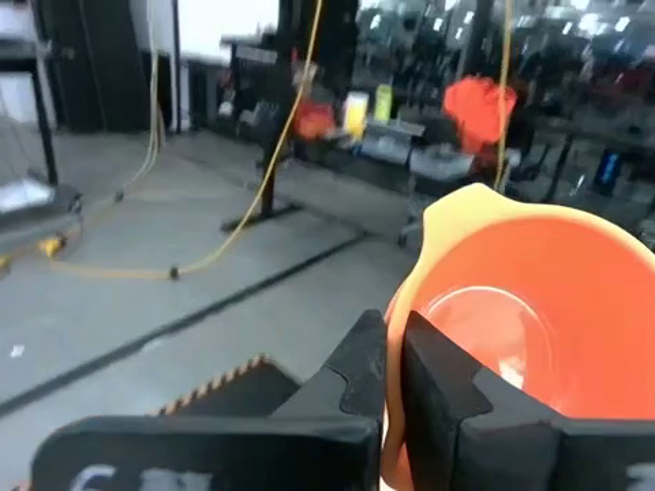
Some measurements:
Question: Give the range difference of point (483, 107) relative to point (410, 138). [feet] Leave out the unit.
Answer: 2.7

Question: How much distance separates the camera from point (112, 142)? [feet] Leave out the unit.
Answer: 14.8

Question: Give me the range from the camera to point (270, 254). [feet] Leave out the unit.
Answer: 9.2

Question: how far is it point (112, 142) to point (554, 86)
[feet] Leave out the unit.
Answer: 13.3

Question: how far is point (410, 138) from point (42, 323) in real life
[feet] Leave out the unit.
Answer: 5.9

Question: Please tell me the depth of point (448, 180) as seen from the camera. [feet] Leave out the unit.
Answer: 6.4

